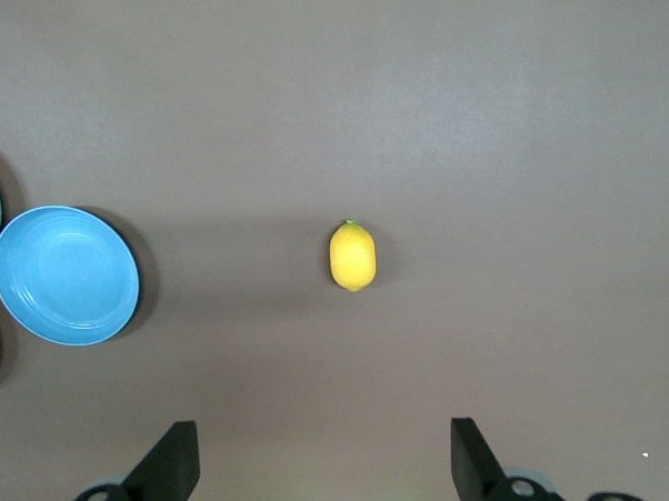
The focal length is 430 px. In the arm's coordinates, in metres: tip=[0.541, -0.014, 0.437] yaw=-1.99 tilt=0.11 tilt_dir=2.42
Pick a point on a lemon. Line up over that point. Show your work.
Lemon: at (352, 250)
Spot straight below the gripper: (352, 248)
Error right in the image ≈ 0.001 m
Error up in the image ≈ -0.003 m
Image right, in the arm's axes = (cos(yaw), sin(yaw)) = (cos(-1.99), sin(-1.99)) = (-0.407, -0.913)
Image up, in the arm's axes = (-sin(yaw), cos(yaw)) = (0.913, -0.407)
Move = error right × image right + error up × image up = 0.001 × (-0.407, -0.913) + (-0.003) × (0.913, -0.407) = (-0.003, 0.000) m
Target = tip + move = (0.541, -0.014) + (-0.003, 0.000) = (0.538, -0.014) m
Length of the move = √((-0.003)² + 0.000²) = 0.003 m
Lined up already (within 0.02 m)? 0.003 < 0.02, so yes
